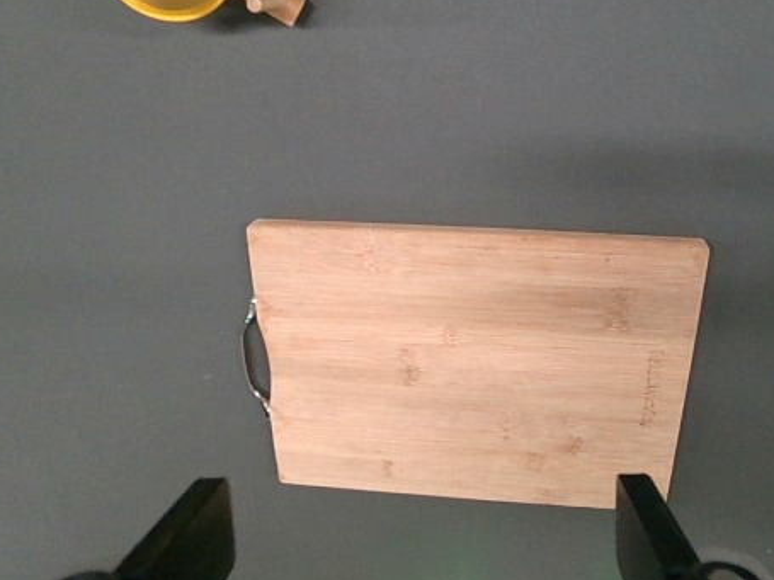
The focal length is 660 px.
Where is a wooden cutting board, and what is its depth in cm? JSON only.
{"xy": [480, 366], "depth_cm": 50.4}
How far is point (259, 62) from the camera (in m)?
0.444
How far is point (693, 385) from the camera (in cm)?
50.9
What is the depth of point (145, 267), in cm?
51.3
